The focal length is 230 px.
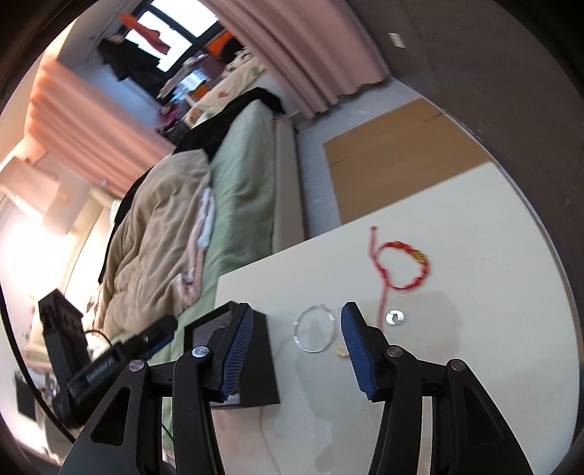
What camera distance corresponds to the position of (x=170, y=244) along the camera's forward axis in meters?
0.493

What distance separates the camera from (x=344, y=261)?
0.795ft

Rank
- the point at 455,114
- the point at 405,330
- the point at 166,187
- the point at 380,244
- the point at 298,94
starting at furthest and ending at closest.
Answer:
the point at 298,94
the point at 455,114
the point at 166,187
the point at 380,244
the point at 405,330

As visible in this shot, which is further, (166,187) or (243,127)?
(243,127)

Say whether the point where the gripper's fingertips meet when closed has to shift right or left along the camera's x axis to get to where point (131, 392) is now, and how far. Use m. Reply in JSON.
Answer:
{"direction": "left", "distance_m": 0.054}

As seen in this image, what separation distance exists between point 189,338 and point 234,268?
0.632 feet

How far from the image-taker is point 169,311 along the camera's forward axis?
15.92 inches

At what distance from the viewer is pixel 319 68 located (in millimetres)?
1068

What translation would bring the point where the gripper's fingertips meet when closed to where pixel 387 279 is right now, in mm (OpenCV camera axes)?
(87, -10, 73)

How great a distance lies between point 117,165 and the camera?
1.496 meters

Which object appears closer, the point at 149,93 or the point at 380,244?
the point at 380,244

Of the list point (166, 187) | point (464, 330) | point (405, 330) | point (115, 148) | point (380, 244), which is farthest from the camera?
point (115, 148)

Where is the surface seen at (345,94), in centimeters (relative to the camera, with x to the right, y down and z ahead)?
(34.5, -106.5, 123.2)

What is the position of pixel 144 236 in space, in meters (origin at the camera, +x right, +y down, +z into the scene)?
(-0.455, -0.043, 0.571)

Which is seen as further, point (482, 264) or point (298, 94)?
point (298, 94)

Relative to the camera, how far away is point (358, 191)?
0.875 meters

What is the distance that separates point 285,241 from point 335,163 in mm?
609

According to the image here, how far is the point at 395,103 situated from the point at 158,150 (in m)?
1.786

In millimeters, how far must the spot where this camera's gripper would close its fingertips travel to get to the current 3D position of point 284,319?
134

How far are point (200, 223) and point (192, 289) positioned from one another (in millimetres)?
184

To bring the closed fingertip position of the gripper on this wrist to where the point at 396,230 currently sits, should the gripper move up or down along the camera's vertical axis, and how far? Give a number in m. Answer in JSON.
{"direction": "up", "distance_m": 0.058}

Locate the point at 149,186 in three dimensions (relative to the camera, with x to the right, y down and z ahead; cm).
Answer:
(-46.6, -20.6, 59.2)

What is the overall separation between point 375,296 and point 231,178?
1.742 feet

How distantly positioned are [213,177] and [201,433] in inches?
29.73

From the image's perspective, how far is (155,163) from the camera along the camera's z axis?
5.221 ft

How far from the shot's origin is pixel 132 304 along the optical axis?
46.3cm

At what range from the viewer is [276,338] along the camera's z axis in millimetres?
249
